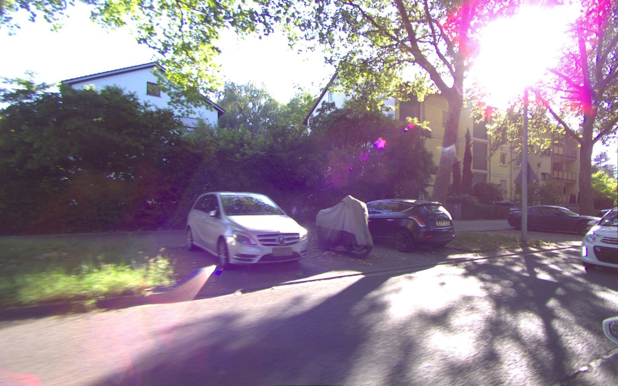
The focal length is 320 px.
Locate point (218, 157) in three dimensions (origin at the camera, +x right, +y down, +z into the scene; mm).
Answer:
(-4298, -1680, 14586)

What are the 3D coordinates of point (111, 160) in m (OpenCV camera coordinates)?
(-7.87, -1.34, 12.50)

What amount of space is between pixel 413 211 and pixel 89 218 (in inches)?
456

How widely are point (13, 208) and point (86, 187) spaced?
2.05 metres

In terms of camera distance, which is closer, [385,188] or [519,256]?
[519,256]

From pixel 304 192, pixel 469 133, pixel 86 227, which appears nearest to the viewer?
pixel 86 227

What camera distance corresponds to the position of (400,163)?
19210mm

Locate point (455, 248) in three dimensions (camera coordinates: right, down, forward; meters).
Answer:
(4.28, 1.50, 9.38)

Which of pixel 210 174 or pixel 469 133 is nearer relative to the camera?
pixel 210 174

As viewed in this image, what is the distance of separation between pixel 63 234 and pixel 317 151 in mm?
11177

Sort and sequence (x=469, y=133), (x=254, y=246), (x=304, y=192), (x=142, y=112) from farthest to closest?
1. (x=469, y=133)
2. (x=304, y=192)
3. (x=142, y=112)
4. (x=254, y=246)

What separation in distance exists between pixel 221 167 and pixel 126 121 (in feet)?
14.1

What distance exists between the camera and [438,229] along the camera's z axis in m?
8.75

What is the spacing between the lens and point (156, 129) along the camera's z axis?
12089 millimetres

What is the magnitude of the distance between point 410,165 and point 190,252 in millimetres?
11991

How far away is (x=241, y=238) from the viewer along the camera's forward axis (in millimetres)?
6001

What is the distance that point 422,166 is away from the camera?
18.2 m

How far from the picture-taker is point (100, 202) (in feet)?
37.1

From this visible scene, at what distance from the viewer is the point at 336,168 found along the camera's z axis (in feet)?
47.4

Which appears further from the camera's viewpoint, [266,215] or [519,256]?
[519,256]

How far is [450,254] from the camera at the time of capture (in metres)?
8.33

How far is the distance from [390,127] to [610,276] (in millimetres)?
12037

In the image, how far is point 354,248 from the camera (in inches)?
314
